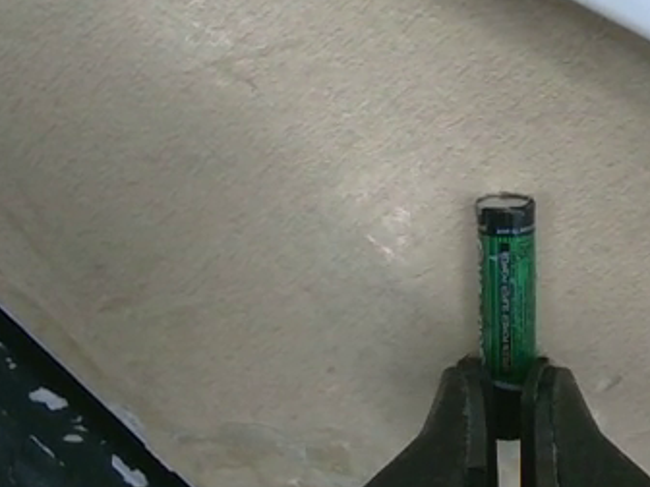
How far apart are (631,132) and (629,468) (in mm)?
64

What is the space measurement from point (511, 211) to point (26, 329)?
95 mm

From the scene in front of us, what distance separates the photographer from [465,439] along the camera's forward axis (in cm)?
10.1

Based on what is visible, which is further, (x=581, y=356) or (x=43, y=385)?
(x=43, y=385)

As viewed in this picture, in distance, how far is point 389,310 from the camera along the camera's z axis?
15.4 centimetres

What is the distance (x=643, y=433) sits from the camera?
0.149 meters

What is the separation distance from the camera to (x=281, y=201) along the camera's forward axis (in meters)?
0.153

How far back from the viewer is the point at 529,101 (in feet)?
0.445

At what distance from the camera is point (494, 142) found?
0.139 m

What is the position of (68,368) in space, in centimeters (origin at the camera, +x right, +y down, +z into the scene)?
(-4.7, 2.3, 17.5)

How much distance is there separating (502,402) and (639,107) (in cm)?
5.4

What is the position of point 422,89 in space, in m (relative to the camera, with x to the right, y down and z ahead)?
(0.016, -0.026, 0.140)

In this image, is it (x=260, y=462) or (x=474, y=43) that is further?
(x=260, y=462)

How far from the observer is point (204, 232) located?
158 mm

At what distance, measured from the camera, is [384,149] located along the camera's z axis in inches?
5.69

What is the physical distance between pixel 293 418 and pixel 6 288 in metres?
0.057

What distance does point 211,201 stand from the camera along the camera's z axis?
15.6 centimetres

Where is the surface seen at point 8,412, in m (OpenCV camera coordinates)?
(-0.058, 0.032, 0.178)

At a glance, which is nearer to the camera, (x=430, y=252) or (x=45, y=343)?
(x=430, y=252)

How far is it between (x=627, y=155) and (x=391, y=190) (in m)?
0.041
